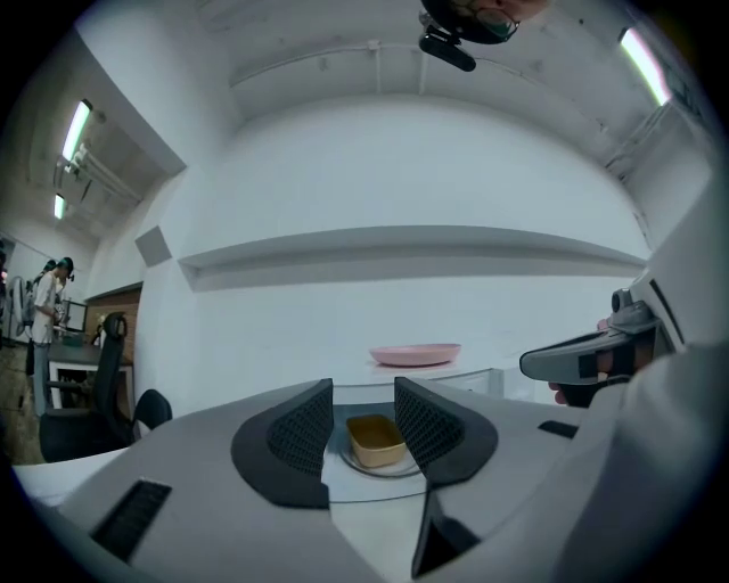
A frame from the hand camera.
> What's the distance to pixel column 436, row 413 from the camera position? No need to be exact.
Approximately 68 mm.
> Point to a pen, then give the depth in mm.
This photo doesn't show any pen.
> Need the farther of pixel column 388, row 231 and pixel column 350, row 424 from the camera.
Pixel column 388, row 231 is further away.
